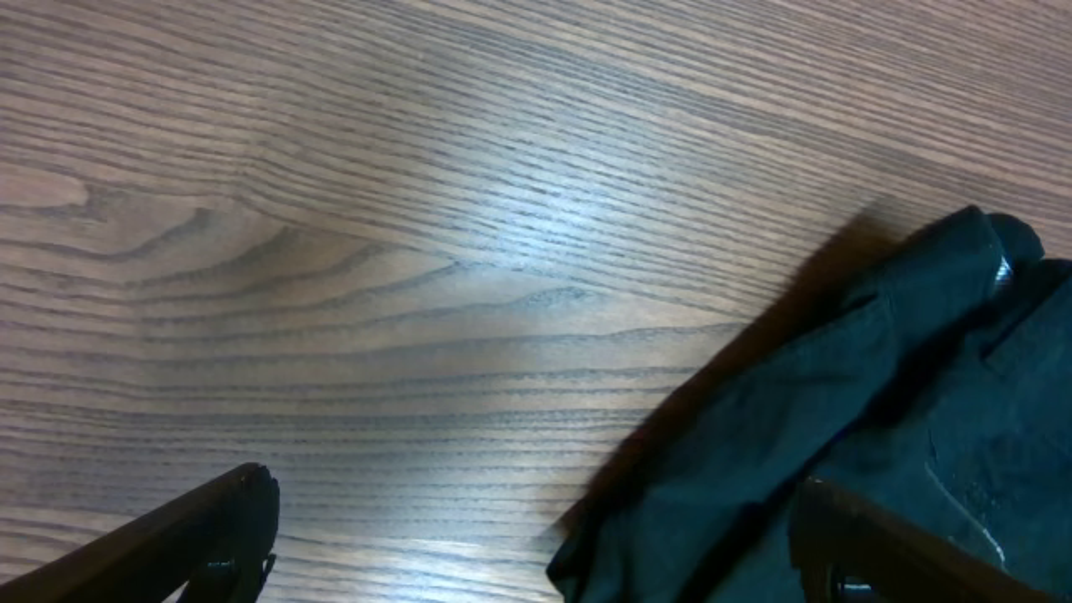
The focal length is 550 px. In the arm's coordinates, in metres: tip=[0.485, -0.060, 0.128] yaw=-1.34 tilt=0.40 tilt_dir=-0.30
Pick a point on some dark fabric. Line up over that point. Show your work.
Dark fabric: pixel (876, 362)
Where the gripper would land: (468, 348)
Gap right in the picture: about 0.175 m
Gap up in the picture: about -0.006 m
Picture right, in the arm's axes = (cos(yaw), sin(yaw)) = (cos(-1.34), sin(-1.34)) = (0.229, -0.973)
Picture up, in the arm's axes = (-sin(yaw), cos(yaw)) = (0.973, 0.229)
Move = gap right * picture right + gap up * picture up = 0.175 * (0.229, -0.973) + (-0.006) * (0.973, 0.229) = (0.034, -0.172) m
Goal = tip + move = (0.485, -0.060) + (0.034, -0.172) = (0.519, -0.232) m
Distance to move = sqrt(0.034^2 + (-0.172)^2) = 0.175 m
Lined up before moving (within 0.02 m)? 0.175 >= 0.02, so no
